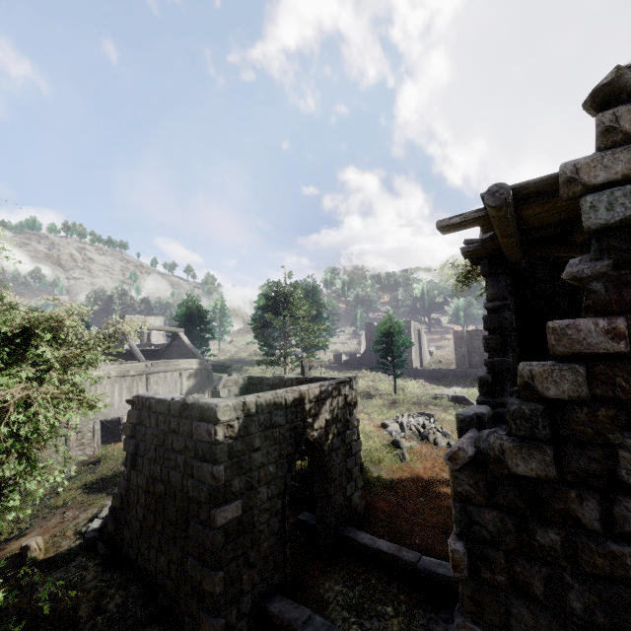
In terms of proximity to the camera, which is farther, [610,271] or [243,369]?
[243,369]

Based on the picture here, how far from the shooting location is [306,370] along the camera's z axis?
16078mm

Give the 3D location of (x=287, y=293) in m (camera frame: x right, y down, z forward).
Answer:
(-2.27, -1.79, 25.44)

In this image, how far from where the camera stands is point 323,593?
814cm

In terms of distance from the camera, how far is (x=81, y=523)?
37.5 ft

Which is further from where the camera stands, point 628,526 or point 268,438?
point 268,438

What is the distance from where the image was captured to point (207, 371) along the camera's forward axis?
83.0ft

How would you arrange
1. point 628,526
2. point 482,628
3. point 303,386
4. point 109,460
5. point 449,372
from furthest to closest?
point 449,372, point 109,460, point 303,386, point 482,628, point 628,526

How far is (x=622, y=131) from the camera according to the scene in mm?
3027

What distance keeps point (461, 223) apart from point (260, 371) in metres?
39.1

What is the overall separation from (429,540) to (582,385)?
31.2 ft

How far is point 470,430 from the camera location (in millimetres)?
4156

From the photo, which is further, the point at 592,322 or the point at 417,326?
the point at 417,326

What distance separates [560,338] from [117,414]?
76.2 feet

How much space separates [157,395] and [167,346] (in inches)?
905

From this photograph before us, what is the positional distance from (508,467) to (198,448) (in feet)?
20.0

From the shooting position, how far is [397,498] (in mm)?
12273

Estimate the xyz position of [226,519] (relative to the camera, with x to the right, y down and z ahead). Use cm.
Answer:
(-188, 428, 663)

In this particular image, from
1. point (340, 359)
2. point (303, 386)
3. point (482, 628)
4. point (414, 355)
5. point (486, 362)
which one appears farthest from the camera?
point (340, 359)

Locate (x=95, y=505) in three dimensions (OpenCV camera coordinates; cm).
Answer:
(-869, 749, 1245)

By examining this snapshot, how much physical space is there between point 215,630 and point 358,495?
562 centimetres

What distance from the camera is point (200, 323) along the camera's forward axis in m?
36.8

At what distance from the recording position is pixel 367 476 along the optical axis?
13.3 metres
